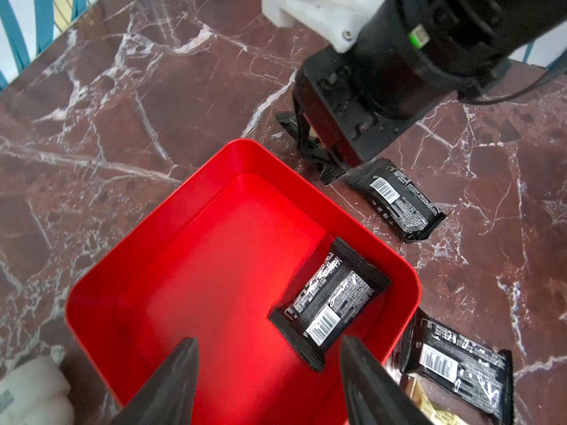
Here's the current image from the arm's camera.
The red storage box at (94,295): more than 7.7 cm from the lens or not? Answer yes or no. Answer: yes
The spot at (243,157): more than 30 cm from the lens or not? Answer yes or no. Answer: no
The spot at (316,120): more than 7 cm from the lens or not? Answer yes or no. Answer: yes
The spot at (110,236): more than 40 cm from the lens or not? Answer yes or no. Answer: no
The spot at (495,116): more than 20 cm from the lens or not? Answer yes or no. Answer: yes
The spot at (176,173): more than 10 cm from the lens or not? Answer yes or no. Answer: yes
